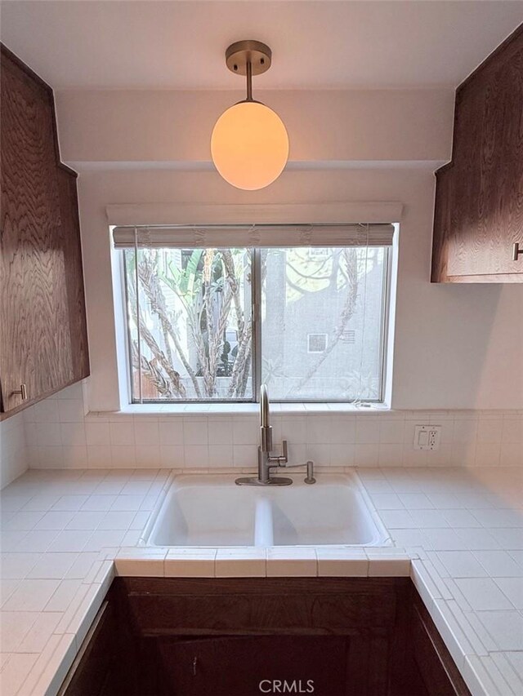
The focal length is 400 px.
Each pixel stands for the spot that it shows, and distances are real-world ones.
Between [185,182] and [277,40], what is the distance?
23.3 inches

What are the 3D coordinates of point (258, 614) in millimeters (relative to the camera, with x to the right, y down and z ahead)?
(-8, 745, 1115)

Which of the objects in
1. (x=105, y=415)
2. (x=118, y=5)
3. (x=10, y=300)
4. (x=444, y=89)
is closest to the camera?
(x=118, y=5)

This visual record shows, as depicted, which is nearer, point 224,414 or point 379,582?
point 379,582

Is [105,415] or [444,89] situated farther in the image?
[105,415]

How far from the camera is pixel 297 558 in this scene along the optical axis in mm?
1102

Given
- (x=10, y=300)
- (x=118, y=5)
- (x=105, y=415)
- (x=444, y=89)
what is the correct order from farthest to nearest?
(x=105, y=415)
(x=444, y=89)
(x=10, y=300)
(x=118, y=5)

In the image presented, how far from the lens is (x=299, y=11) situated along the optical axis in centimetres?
93

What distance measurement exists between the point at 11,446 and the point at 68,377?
402mm

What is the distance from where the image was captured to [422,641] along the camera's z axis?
1.02 meters

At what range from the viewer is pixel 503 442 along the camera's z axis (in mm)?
1616

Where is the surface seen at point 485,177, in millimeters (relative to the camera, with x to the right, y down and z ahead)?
(643, -489, 1146)

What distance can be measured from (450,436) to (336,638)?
0.87 m

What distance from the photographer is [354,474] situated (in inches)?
62.7

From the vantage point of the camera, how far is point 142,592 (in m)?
1.11

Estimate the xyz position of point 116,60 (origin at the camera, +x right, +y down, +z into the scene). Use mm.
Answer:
(-414, -820, 1142)

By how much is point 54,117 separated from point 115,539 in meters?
1.36

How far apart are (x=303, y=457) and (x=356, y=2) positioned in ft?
4.71

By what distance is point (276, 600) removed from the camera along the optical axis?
111 cm

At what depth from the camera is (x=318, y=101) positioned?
133cm

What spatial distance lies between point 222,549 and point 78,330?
3.10 feet

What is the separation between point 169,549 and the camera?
3.74ft
